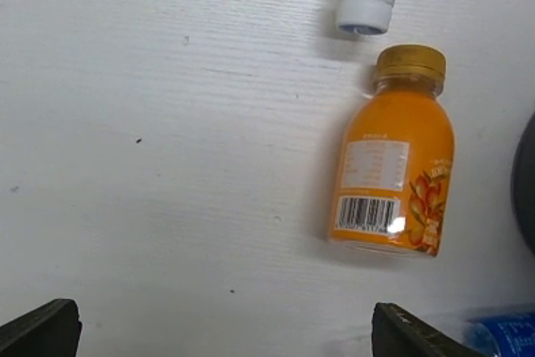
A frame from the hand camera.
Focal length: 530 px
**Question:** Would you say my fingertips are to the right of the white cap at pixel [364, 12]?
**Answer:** No

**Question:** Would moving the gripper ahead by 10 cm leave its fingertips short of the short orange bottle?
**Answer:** Yes

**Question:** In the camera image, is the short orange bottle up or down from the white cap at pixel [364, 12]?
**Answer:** Down

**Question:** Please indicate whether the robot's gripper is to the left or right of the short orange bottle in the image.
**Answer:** Left

